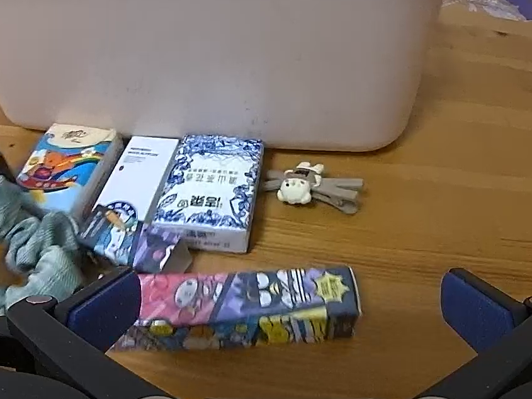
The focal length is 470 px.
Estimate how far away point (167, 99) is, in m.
0.248
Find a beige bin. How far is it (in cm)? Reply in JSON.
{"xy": [270, 12], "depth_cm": 20.3}
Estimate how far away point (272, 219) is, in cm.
24.9
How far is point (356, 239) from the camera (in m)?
0.242
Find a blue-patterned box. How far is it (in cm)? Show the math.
Position in the image: (207, 197)
Endpoints: (165, 184), (255, 199)
Size in pixels = √((255 − 165)² + (199 − 184)²) = 91 px
Real size ≈ 4.7 cm
Distance from the camera = focal length × real size ÷ size in pixels = 470 × 4.7 ÷ 91 = 24.3 cm
